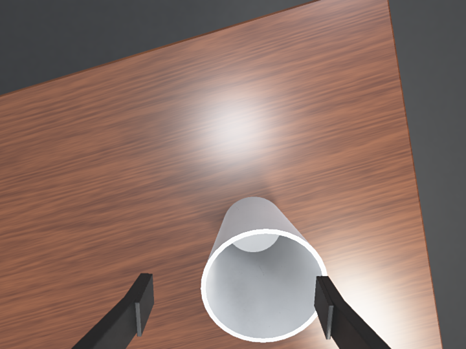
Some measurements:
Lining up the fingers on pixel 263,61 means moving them twenty-five millimetres to the right and one hundred twenty-six millimetres up.
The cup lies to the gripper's right.
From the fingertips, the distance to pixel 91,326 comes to two hundred sixty-four millimetres.
